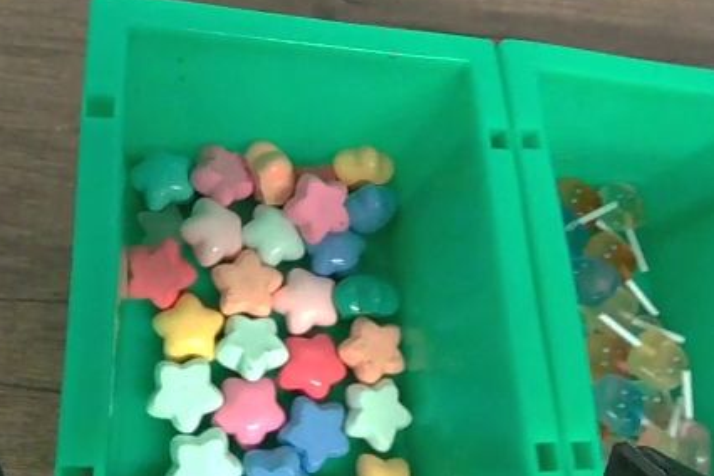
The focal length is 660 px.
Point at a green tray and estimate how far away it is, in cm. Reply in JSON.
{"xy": [185, 77], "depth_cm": 19.7}
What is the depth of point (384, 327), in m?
0.231
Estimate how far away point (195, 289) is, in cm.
23.2
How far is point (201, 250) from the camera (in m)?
0.227
